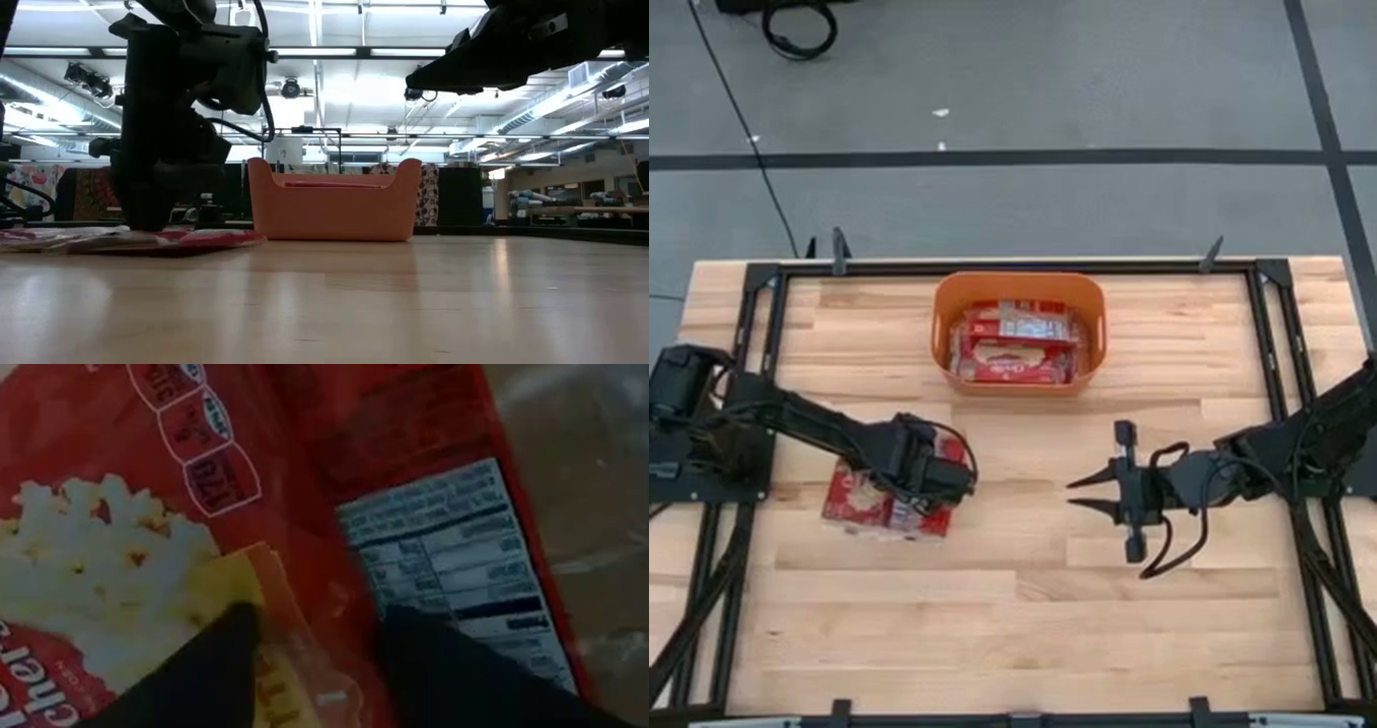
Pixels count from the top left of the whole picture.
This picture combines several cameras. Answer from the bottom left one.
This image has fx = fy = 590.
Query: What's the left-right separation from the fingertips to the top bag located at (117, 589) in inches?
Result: 1.6 inches left
